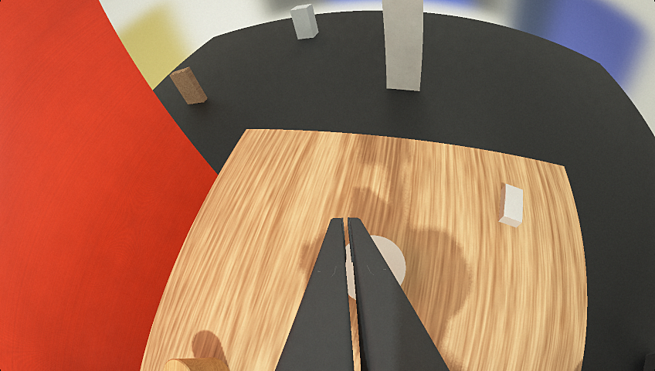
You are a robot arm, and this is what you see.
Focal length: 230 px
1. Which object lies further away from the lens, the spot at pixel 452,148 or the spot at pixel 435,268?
the spot at pixel 452,148
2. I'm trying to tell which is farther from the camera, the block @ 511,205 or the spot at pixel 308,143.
the spot at pixel 308,143
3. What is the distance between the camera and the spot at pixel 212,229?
approximately 30.7 cm
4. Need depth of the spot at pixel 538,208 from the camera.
approximately 22.9 cm
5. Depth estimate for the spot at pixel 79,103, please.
approximately 23.4 cm
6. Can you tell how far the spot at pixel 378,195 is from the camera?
approximately 29.2 cm
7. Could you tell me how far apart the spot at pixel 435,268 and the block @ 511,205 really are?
approximately 12.8 cm
